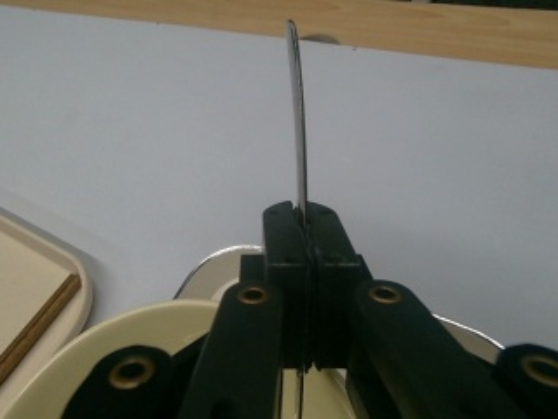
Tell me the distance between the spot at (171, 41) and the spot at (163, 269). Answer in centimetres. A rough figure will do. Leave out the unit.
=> 23
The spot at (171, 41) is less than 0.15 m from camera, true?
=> no
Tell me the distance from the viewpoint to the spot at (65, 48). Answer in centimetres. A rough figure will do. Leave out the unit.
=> 38
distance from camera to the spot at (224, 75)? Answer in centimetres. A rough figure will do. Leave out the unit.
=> 30
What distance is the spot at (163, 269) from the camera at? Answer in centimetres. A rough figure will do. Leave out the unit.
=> 21
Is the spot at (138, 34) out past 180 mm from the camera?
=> yes
